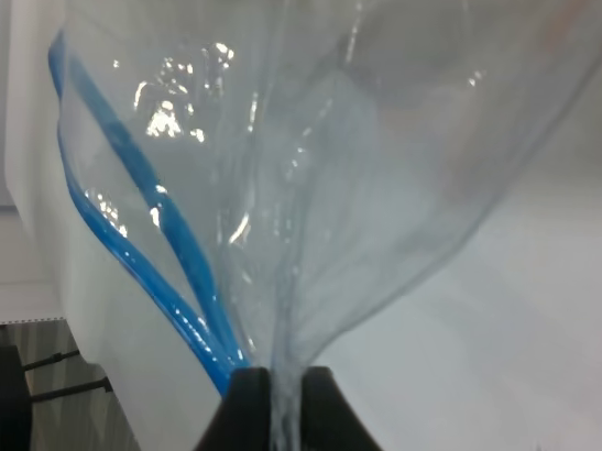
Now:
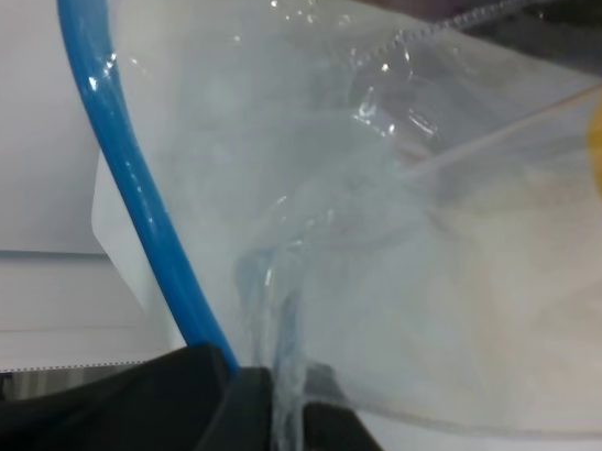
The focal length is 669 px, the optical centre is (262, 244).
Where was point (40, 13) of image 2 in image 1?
out of view
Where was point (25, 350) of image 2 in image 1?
out of view
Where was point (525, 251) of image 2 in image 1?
[321, 213]
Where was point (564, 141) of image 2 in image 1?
[363, 75]
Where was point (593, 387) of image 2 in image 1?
[379, 382]
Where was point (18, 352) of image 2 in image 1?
out of view
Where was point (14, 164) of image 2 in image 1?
out of view
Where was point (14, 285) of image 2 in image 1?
out of view
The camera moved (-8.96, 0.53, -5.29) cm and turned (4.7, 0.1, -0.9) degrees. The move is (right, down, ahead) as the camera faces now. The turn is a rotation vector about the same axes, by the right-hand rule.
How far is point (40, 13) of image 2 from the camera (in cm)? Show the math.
Same point in image 1: out of view, so can't triangulate
Estimated depth ≈ 73.2 cm
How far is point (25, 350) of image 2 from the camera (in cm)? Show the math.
Same point in image 1: out of view, so can't triangulate
Estimated depth ≈ 138.5 cm
